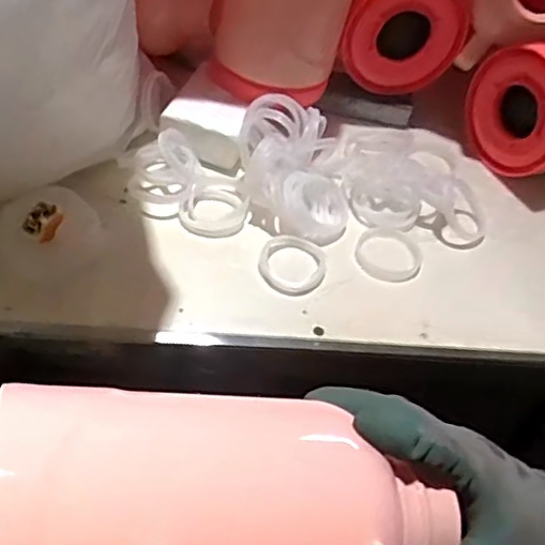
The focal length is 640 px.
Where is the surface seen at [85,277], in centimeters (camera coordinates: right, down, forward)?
(-17.0, 0.5, 56.4)

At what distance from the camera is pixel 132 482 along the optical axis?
31.3 cm

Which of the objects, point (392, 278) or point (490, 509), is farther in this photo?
point (392, 278)

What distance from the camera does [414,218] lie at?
69.7 centimetres

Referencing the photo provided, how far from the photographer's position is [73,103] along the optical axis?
552 mm

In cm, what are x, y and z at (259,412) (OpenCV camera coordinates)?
(-0.8, 7.9, 35.8)

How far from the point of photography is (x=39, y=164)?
1.891 ft

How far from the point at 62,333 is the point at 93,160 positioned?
0.722ft

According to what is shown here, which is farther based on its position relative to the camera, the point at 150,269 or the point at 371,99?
the point at 371,99

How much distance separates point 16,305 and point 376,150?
426mm

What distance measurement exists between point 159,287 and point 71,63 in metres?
0.206

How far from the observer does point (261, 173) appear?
0.680 meters

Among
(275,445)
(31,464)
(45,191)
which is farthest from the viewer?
(45,191)

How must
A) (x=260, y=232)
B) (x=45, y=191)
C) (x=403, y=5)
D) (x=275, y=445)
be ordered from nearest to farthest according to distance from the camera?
(x=275, y=445), (x=45, y=191), (x=260, y=232), (x=403, y=5)

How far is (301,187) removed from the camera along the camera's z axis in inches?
26.93

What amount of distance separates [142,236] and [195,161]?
0.116m

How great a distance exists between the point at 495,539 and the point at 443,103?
608 millimetres

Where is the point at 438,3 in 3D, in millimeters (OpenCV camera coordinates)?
(191, -314, 795)

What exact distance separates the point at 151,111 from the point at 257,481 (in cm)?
48.2

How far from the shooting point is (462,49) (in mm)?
816

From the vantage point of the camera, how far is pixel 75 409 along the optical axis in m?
0.319

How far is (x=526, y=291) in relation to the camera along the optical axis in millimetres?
669
